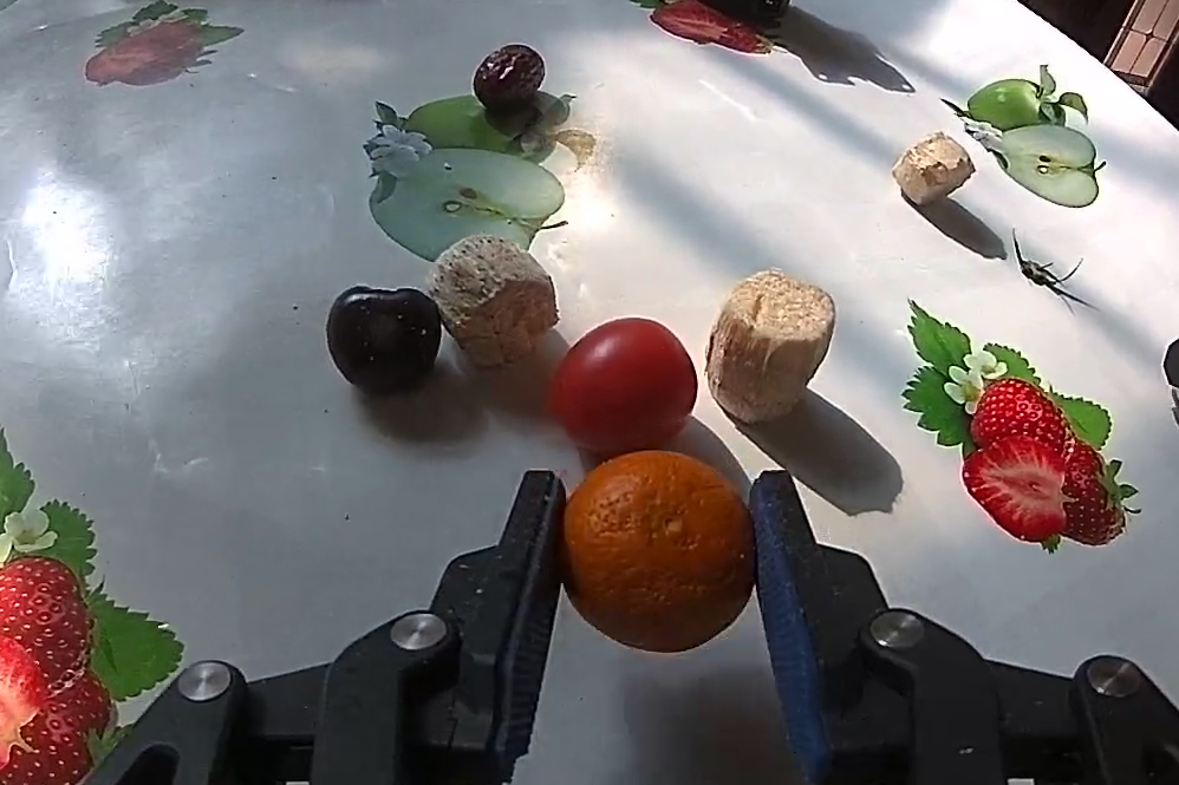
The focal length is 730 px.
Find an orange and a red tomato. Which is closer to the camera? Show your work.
Orange: pixel (657, 553), depth ~ 10.4 cm
Red tomato: pixel (624, 384), depth ~ 15.5 cm
Compare the depths: 10.4 < 15.5
Closer: orange
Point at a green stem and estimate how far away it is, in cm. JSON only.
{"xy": [1041, 269], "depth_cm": 25.2}
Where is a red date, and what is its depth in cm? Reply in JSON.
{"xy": [509, 77], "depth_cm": 24.3}
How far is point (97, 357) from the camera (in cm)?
14.8
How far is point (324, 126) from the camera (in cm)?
22.8
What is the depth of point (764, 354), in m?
0.16
